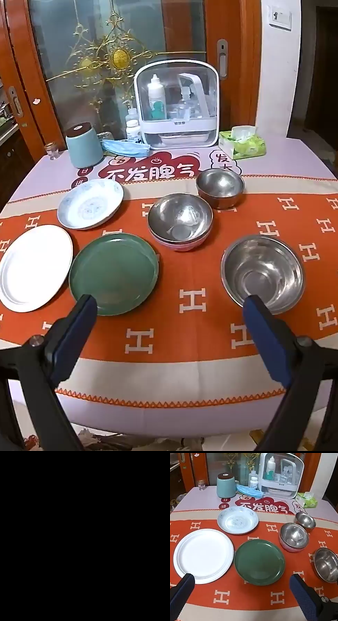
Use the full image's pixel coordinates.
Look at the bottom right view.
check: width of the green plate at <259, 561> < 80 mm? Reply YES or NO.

NO

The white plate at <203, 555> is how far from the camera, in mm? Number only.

394

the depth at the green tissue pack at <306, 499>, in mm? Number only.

577

